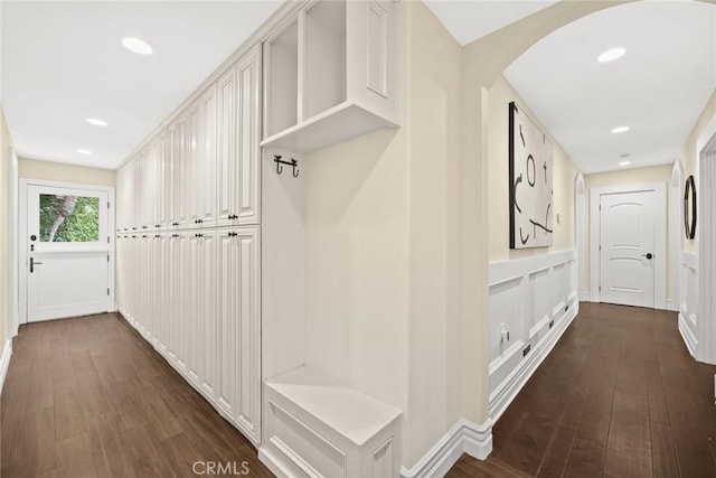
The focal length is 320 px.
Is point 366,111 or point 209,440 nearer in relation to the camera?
point 366,111

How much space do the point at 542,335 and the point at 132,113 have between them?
4440 millimetres

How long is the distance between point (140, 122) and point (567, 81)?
3.85 metres

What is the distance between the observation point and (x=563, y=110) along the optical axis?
304 centimetres

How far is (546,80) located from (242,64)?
224 centimetres

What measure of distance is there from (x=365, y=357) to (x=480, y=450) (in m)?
0.88

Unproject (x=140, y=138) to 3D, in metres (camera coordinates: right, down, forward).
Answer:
(-2.45, -1.13, 3.58)

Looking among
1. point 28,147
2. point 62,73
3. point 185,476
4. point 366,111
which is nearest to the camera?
point 366,111

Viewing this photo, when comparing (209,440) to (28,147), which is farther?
(28,147)

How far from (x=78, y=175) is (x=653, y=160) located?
29.4 ft

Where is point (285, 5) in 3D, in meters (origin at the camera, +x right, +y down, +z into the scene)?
(-0.37, -1.20, 1.64)

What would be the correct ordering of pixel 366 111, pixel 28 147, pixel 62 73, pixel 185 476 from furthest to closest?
pixel 28 147
pixel 62 73
pixel 185 476
pixel 366 111

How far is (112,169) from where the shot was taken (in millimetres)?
5098

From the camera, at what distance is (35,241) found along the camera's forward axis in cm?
450

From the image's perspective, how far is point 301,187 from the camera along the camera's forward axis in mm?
1973

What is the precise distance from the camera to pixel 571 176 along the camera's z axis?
4852mm

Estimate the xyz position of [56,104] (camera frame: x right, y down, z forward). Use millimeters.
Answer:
(-2630, -1171, 2773)

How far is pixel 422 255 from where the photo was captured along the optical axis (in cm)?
153

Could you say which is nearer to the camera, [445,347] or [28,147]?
[445,347]

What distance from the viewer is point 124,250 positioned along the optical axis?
440cm

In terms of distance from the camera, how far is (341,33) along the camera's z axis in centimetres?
174

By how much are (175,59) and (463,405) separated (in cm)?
285

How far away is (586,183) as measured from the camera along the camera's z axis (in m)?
6.05
